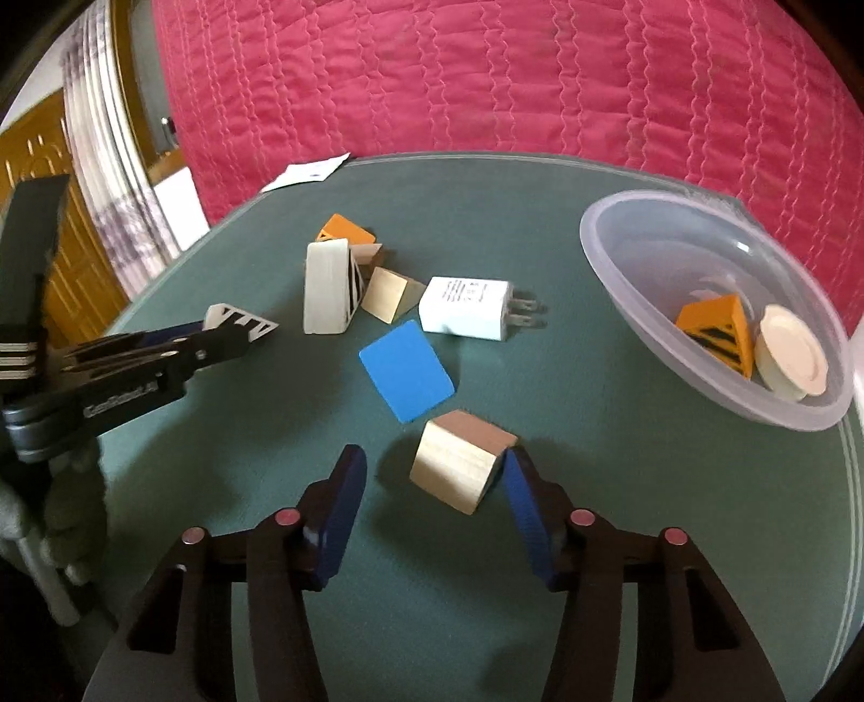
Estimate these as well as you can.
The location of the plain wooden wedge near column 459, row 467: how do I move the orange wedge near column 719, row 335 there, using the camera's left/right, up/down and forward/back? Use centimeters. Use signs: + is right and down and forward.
(-13.9, +5.2, -0.9)

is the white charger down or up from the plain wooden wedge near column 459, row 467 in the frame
up

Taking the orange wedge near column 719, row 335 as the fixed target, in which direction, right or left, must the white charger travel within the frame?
right

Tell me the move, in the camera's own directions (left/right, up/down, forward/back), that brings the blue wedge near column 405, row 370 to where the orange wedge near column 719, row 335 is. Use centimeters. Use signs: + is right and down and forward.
(+16.1, -1.8, -2.0)

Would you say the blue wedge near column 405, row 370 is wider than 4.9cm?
No

